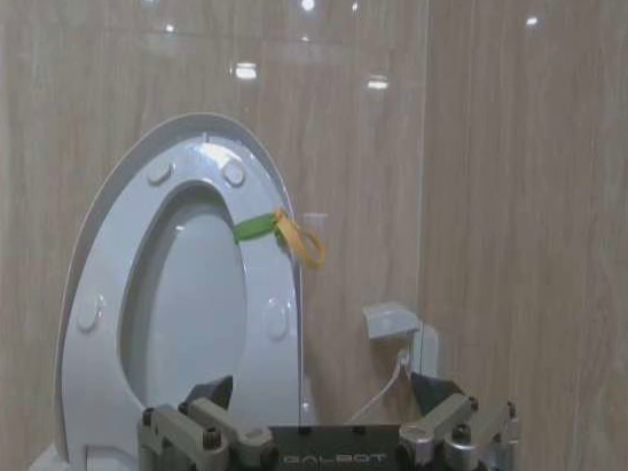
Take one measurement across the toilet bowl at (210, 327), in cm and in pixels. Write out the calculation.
Physical size ~ 37.8 cm
Endpoints: (60, 327), (299, 327)
Size in pixels = 299 - 60 = 239 px
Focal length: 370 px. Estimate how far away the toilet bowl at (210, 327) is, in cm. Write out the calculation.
Depth = focal length * physical size / size in pixels = 370 * 37.8 / 239 = 58.5 cm
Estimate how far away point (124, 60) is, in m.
0.890
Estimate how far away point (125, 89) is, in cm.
89.5
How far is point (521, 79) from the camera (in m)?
0.511
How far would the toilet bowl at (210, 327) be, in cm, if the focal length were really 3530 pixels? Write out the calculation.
Depth = focal length * physical size / size in pixels = 3530 * 37.8 / 239 = 558.3 cm
